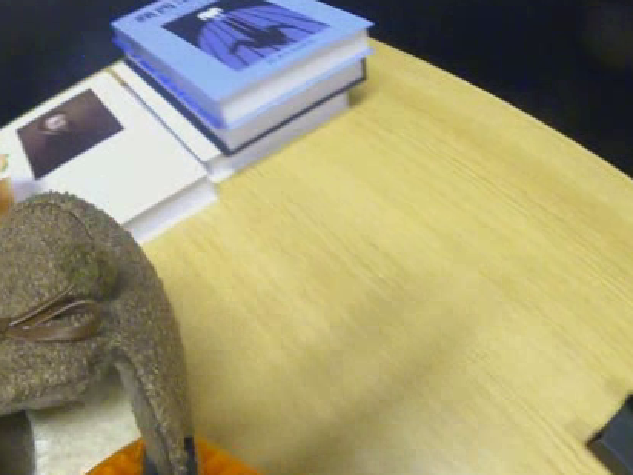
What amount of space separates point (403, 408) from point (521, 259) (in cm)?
15.5

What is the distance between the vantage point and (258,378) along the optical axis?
309 millimetres

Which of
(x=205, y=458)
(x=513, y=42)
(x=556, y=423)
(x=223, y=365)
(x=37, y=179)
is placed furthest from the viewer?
(x=513, y=42)

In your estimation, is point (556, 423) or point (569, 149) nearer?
point (556, 423)

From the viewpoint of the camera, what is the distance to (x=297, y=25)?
0.425 meters

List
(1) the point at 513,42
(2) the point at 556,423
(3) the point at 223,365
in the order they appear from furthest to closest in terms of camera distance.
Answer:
1. (1) the point at 513,42
2. (3) the point at 223,365
3. (2) the point at 556,423

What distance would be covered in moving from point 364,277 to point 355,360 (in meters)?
0.074

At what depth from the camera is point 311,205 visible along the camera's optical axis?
41.6cm

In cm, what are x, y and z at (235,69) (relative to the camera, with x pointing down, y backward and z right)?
(-15.6, -38.5, -5.9)

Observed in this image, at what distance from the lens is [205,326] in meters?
0.342

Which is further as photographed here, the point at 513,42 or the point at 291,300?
the point at 513,42

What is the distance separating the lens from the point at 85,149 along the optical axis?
439 millimetres

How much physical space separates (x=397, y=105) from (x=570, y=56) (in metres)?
0.475

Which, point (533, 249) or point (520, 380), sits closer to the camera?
point (520, 380)

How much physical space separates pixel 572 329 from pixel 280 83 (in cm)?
30.5

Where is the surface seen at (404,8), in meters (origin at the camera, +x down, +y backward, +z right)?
(-0.496, -0.879, 0.200)

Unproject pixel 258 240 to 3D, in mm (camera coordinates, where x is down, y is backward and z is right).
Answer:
(3, -395, -45)

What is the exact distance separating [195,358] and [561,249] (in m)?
0.285

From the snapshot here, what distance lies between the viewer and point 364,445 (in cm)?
27.2

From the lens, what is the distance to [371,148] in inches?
18.00

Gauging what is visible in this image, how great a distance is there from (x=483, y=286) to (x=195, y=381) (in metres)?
0.210

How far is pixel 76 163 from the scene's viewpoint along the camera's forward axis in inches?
16.78

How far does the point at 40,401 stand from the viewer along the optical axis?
0.118 m
